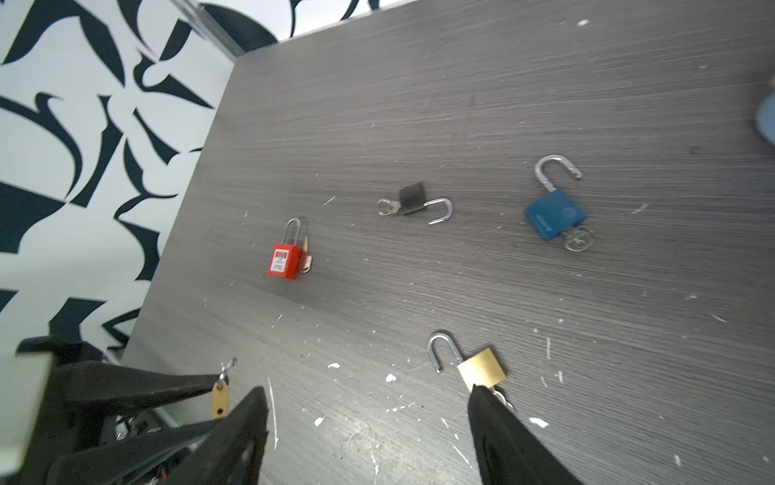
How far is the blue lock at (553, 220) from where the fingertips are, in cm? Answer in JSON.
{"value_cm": 24.2}
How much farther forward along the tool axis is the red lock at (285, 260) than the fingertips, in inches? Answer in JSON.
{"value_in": 11.0}
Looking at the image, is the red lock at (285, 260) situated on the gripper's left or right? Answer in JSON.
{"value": "left"}
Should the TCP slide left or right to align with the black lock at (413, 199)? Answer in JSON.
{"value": "right"}
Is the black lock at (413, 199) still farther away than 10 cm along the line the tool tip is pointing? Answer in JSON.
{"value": true}
